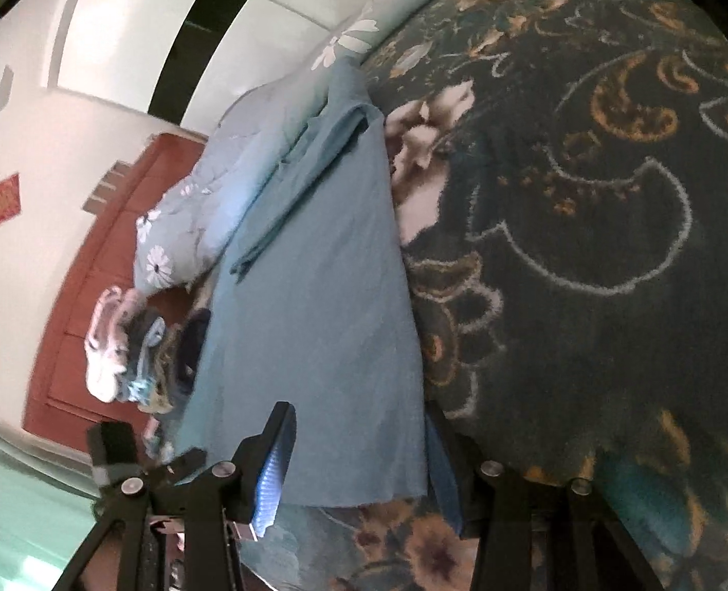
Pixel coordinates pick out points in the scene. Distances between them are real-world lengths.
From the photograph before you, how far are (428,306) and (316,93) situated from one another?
0.554 m

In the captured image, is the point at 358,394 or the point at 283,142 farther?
the point at 283,142

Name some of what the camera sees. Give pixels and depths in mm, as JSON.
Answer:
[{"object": "garment", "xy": [315, 304], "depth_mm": 218}]

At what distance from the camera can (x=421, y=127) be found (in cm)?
19.8

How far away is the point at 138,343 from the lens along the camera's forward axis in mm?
561

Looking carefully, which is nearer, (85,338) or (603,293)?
(603,293)

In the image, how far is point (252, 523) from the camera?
57 millimetres

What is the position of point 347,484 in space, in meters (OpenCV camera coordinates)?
(-0.007, 0.087, 0.127)

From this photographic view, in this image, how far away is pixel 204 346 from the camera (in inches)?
23.62

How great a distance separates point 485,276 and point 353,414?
87mm

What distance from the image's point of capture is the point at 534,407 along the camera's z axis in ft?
0.268

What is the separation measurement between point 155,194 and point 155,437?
116.3 centimetres

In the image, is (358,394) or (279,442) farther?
(358,394)

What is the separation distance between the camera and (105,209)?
3.635 ft

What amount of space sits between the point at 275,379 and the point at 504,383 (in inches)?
7.05

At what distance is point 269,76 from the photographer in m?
1.495

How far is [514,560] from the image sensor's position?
40 millimetres

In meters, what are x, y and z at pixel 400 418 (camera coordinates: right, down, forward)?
(0.015, 0.049, 0.120)
